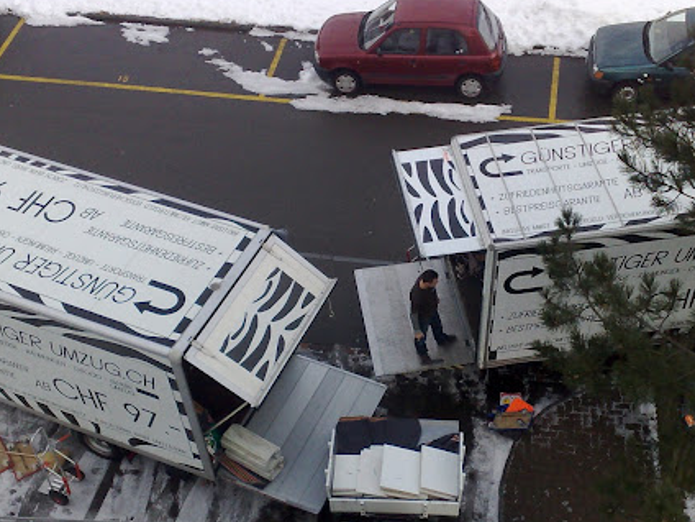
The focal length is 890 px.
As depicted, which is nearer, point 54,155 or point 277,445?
point 277,445

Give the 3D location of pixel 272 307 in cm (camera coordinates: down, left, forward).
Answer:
(52, 83, 999)

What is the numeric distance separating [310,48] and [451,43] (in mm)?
3306

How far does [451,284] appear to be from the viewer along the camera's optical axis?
1261 cm

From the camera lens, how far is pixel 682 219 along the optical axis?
8.07 m

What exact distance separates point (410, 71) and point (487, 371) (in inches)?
243

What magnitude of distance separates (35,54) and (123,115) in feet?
9.09

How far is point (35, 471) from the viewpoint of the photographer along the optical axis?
459 inches

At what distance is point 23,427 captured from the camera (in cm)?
1230

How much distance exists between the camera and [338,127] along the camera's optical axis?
16105 millimetres

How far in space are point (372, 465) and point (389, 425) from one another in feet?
1.97

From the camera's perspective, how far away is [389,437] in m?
10.4

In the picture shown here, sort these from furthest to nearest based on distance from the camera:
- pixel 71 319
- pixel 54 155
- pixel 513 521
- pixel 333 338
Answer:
pixel 54 155, pixel 333 338, pixel 513 521, pixel 71 319

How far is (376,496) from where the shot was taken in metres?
9.91

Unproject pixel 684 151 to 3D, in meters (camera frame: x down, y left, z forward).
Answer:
(-0.94, -2.91, 7.67)

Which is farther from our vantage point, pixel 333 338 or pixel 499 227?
pixel 333 338

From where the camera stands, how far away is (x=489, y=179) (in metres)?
10.8

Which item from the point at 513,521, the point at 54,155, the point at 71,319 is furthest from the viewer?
the point at 54,155

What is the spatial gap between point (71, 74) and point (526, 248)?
10.8 m

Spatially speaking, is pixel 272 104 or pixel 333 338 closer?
pixel 333 338

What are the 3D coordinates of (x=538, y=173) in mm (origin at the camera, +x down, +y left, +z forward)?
(-1059, -2311, 10795)

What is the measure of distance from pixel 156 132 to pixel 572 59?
7949mm

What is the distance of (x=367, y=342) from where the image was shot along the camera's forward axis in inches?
507
